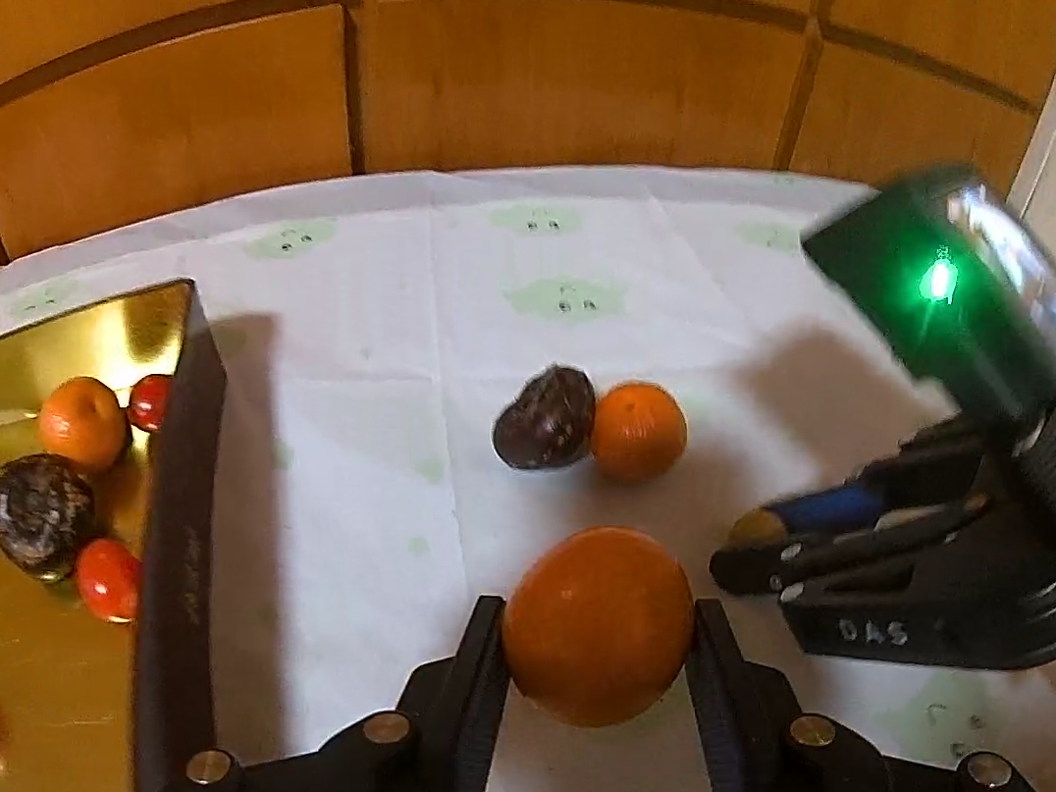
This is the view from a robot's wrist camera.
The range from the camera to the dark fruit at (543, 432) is 22.6 cm.
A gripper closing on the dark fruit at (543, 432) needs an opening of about 3.5 cm.
